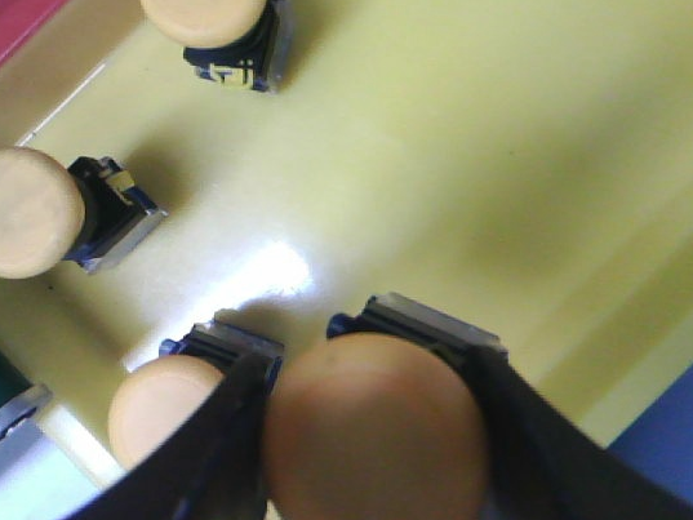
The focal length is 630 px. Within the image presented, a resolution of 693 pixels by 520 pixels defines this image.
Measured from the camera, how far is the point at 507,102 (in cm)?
25.6

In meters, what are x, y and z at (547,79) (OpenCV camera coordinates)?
(0.083, -0.074, 0.254)

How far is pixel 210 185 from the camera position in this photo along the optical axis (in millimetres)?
265

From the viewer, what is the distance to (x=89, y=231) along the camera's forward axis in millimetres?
212

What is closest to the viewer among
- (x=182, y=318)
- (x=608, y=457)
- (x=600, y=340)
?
(x=608, y=457)

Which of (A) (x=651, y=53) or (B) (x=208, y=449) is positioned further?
(A) (x=651, y=53)

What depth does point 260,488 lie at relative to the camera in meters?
0.10

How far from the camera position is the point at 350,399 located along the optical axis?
94mm

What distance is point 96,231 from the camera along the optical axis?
222mm

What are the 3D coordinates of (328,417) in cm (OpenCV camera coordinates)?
(-0.3, 2.3, 9.4)

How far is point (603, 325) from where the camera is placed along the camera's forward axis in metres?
0.25

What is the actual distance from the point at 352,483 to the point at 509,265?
0.18m

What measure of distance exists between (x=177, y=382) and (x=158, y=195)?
0.10m

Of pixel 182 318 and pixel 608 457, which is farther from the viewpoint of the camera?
pixel 182 318

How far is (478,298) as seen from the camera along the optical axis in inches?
10.16

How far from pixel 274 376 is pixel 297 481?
0.16 meters

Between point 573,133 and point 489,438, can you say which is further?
point 573,133

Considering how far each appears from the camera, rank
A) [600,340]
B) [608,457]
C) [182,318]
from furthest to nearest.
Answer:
[182,318] → [600,340] → [608,457]

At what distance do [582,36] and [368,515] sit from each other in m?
0.23

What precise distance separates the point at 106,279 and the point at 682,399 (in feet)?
0.79

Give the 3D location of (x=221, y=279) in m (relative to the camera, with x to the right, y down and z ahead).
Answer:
(-0.052, 0.008, 0.265)

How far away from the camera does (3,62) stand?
9.38 inches

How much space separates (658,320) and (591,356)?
28 mm
